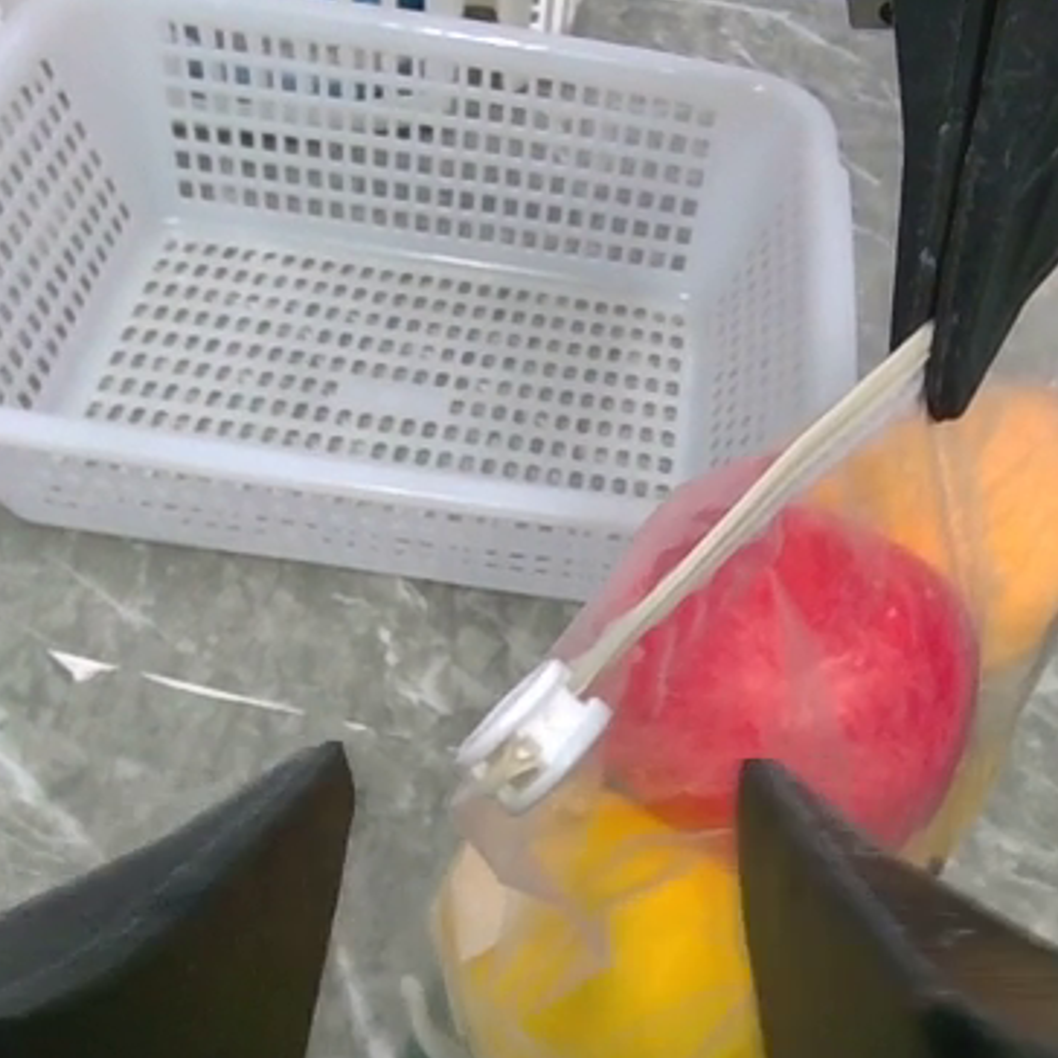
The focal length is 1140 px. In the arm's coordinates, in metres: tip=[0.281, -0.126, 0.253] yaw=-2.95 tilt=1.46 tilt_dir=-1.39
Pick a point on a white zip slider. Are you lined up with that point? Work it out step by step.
White zip slider: at (533, 731)
Where the gripper would land if lowered vertically: (523, 951)
Offset right in the picture ≈ -0.001 m
Offset up in the picture ≈ 0.024 m
Picture right, in the arm's axes = (cos(yaw), sin(yaw)) = (cos(-2.95), sin(-2.95)) = (-0.982, -0.190)
Picture up, in the arm's axes = (-sin(yaw), cos(yaw)) = (0.190, -0.982)
Move = offset right * picture right + offset up * picture up = -0.001 * (-0.982, -0.190) + 0.024 * (0.190, -0.982) = (0.006, -0.023) m
Goal = tip + move = (0.281, -0.126) + (0.006, -0.023) = (0.287, -0.149) m
Distance to move = sqrt(0.006^2 + (-0.023)^2) = 0.024 m
Lined up (within 0.02 m)? 0.024 >= 0.02, so no
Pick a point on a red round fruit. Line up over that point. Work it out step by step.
Red round fruit: at (809, 658)
Where the gripper would land if lowered vertically: (523, 951)
Offset right in the picture ≈ 0.048 m
Offset up in the picture ≈ 0.043 m
Picture right, in the arm's axes = (cos(yaw), sin(yaw)) = (cos(-2.95), sin(-2.95)) = (-0.982, -0.190)
Picture up, in the arm's axes = (-sin(yaw), cos(yaw)) = (0.190, -0.982)
Move = offset right * picture right + offset up * picture up = 0.048 * (-0.982, -0.190) + 0.043 * (0.190, -0.982) = (-0.039, -0.051) m
Goal = tip + move = (0.281, -0.126) + (-0.039, -0.051) = (0.242, -0.177) m
Distance to move = sqrt((-0.039)^2 + (-0.051)^2) = 0.064 m
Already lined up (within 0.02 m)? 0.064 >= 0.02, so no
